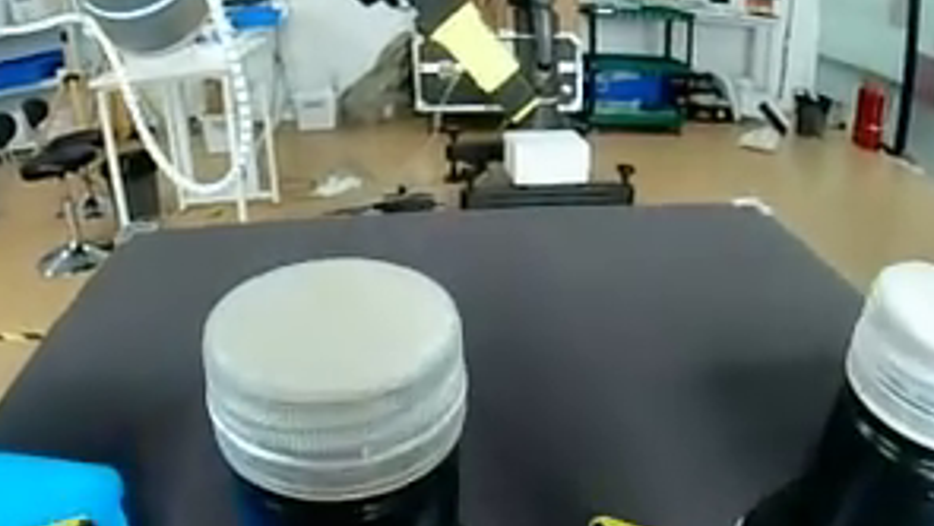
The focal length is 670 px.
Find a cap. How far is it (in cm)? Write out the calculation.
Location: (334, 356)
Endpoints: (207, 380), (463, 380)
Size in the image = 463 - 207 = 256 px
Physical size ≈ 3.6 cm
Distance from the camera = focal length * physical size / size in the image = 670 * 3.6 / 256 = 9.4 cm
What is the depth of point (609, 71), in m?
3.729
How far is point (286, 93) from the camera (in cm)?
408.3
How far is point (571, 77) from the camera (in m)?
3.489
